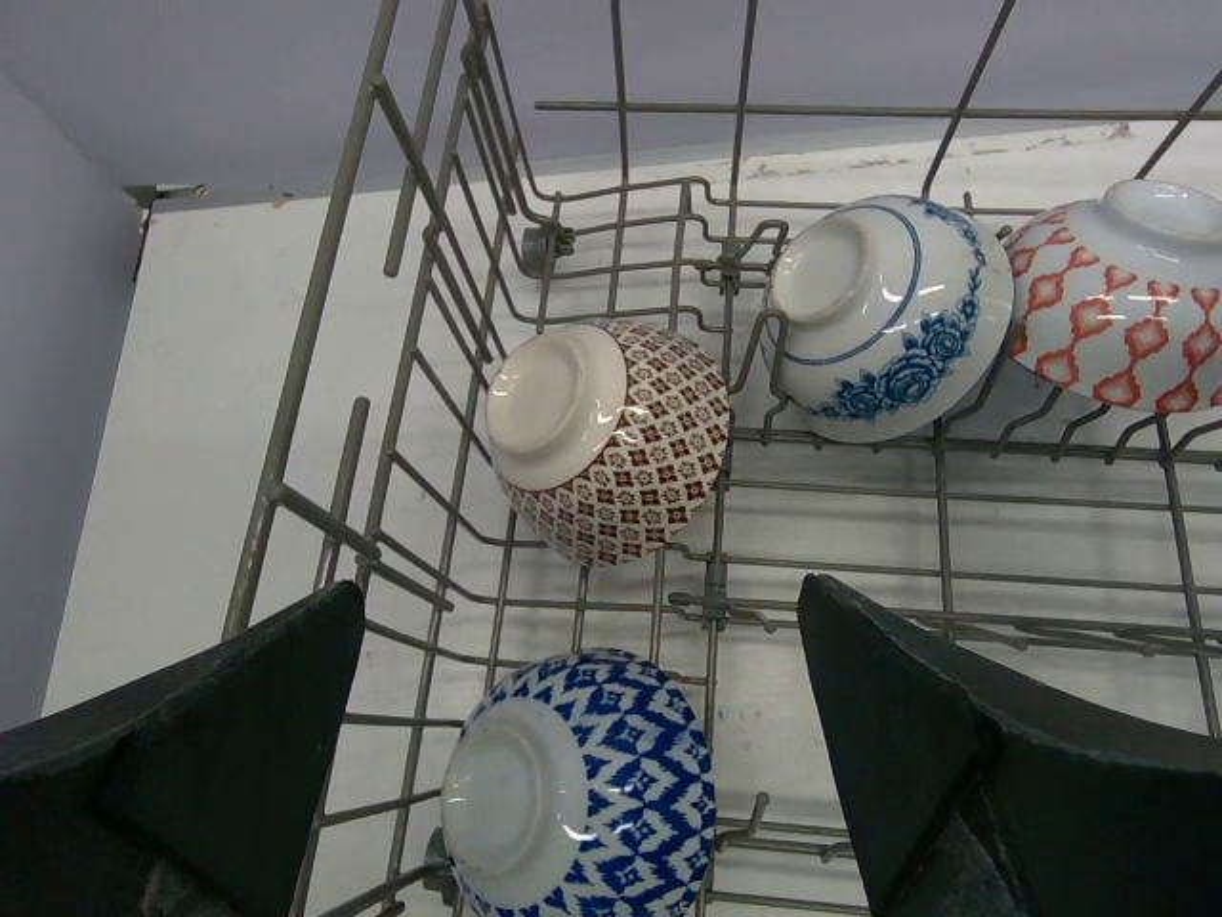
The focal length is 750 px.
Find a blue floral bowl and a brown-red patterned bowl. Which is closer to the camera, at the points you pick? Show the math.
Blue floral bowl: at (888, 316), depth ≈ 29.9 cm
Brown-red patterned bowl: at (608, 440), depth ≈ 25.3 cm
Compare the depths: 25.3 < 29.9
Answer: brown-red patterned bowl
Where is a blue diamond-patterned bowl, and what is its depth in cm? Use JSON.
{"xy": [575, 784], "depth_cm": 23.9}
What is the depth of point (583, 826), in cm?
23.6
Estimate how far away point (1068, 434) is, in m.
0.354
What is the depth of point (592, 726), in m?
0.250
